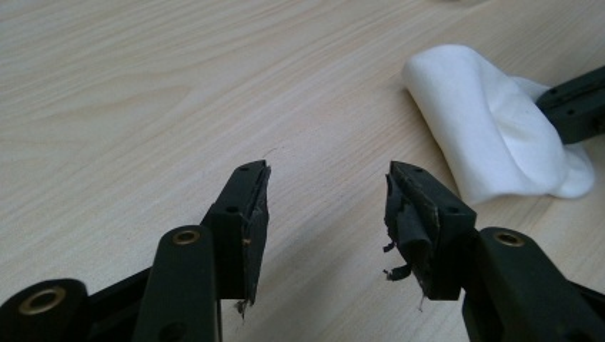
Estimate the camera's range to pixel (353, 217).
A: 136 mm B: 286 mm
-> A
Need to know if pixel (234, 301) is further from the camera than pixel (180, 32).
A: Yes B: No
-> B
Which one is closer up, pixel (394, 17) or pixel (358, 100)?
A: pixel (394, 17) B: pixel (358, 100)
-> B
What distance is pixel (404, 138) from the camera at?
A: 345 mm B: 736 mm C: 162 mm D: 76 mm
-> C
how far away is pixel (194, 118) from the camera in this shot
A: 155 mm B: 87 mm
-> A
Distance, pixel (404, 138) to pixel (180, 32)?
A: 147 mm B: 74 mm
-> A
